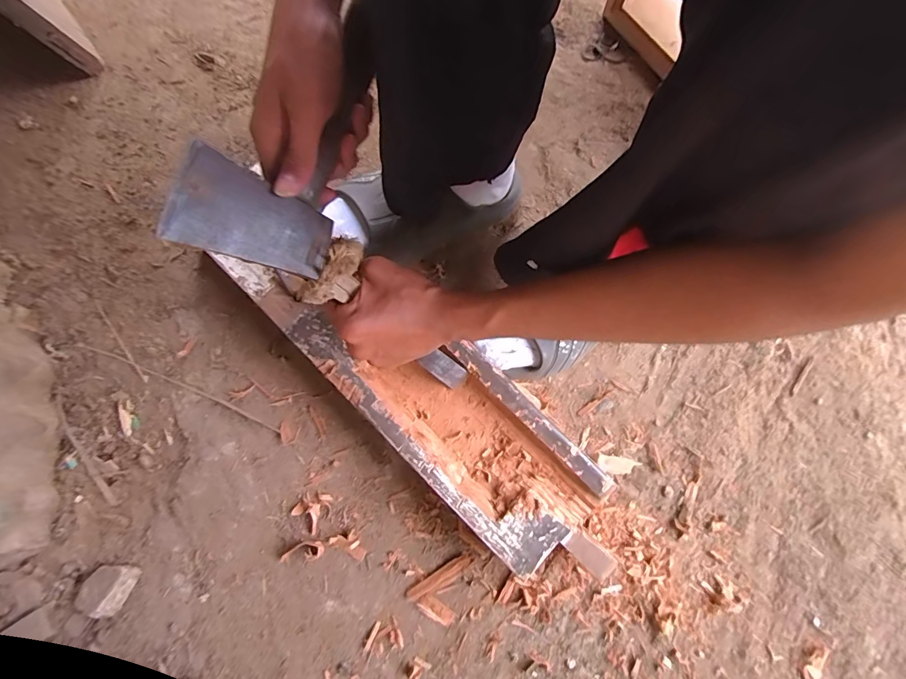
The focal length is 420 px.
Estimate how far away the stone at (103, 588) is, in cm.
46.0
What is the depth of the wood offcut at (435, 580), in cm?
46.5
